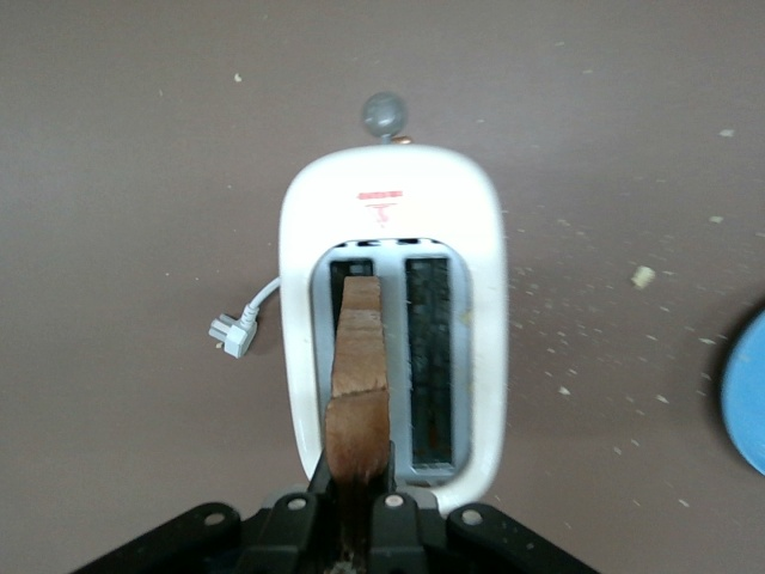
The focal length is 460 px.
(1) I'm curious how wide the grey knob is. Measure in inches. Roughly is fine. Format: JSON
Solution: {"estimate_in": 1}
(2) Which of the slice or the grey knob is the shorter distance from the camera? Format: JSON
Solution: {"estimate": "slice"}
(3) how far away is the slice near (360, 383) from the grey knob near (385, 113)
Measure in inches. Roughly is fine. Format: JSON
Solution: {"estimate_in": 7}
